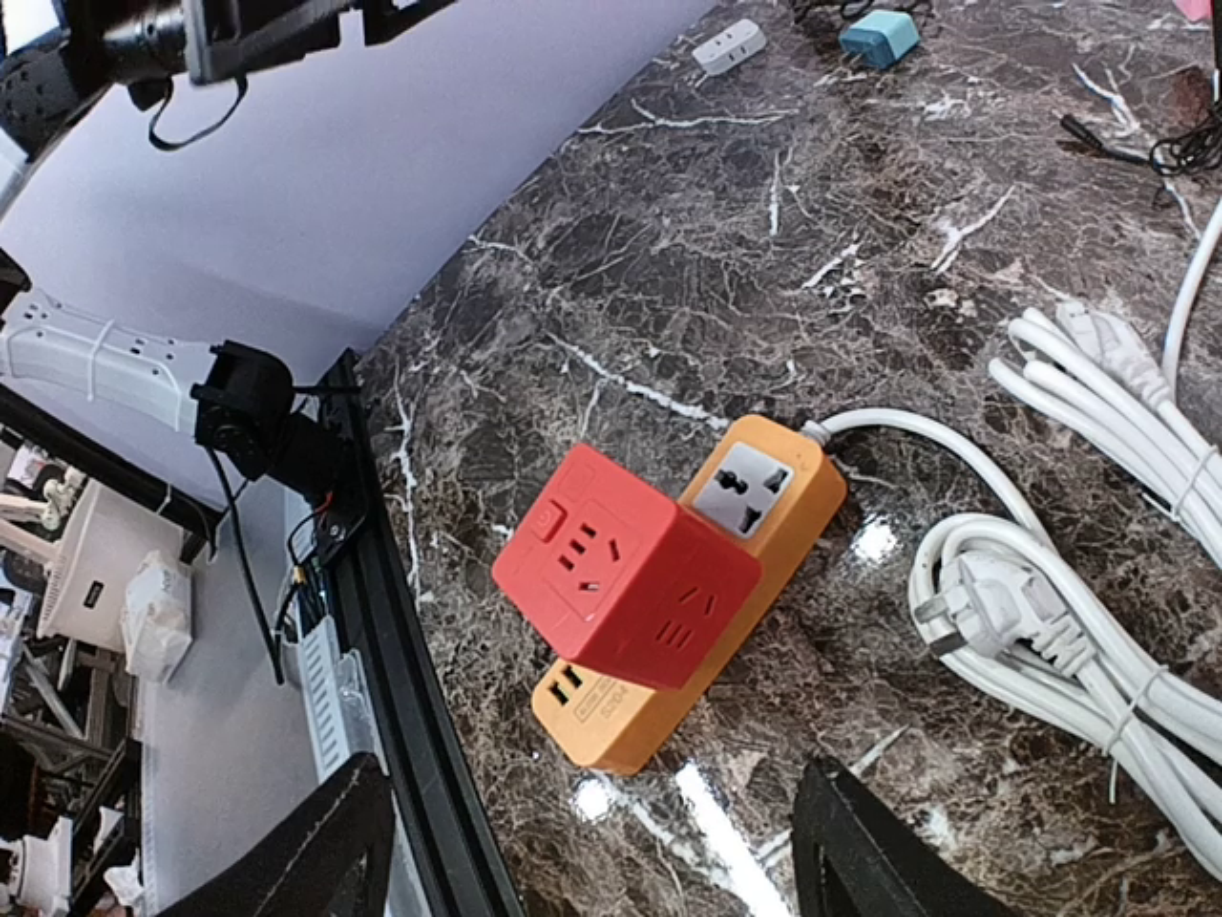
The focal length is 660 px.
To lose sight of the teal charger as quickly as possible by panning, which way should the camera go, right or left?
left

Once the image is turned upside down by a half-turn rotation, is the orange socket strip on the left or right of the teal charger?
right

